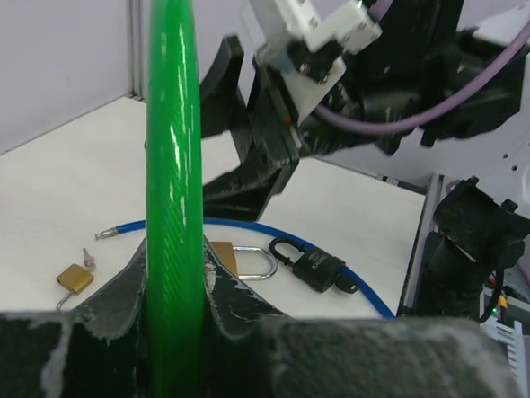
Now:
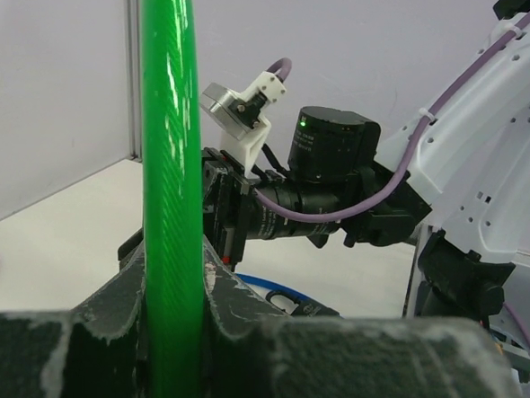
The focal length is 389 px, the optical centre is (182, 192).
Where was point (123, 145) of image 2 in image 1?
[122, 82]
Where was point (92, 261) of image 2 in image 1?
[89, 204]
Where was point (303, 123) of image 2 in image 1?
moved
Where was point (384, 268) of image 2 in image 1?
[393, 218]
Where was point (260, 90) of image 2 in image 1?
moved
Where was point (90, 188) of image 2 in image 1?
[87, 126]
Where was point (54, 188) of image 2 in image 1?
[49, 125]
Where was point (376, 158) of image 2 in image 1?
moved
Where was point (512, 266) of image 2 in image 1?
out of view
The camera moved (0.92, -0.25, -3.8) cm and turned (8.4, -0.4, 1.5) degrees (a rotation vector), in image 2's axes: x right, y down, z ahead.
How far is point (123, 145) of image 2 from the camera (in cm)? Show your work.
Match in image 1: (122, 82)
Lens distortion: small
Without the rotation = (122, 82) rotated by (-8.4, 0.4, -1.5) degrees = (124, 143)
Shift in y = 143 - 145 = -2 px, too small to triangulate
Depth ≈ 107.0 cm
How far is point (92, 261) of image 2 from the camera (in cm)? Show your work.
Match in image 1: (89, 204)
Lens distortion: small
Without the rotation = (89, 204) rotated by (-8.4, 0.4, -1.5) degrees = (92, 264)
Shift in y = 264 - 261 = 3 px, too small to triangulate
Depth ≈ 66.0 cm
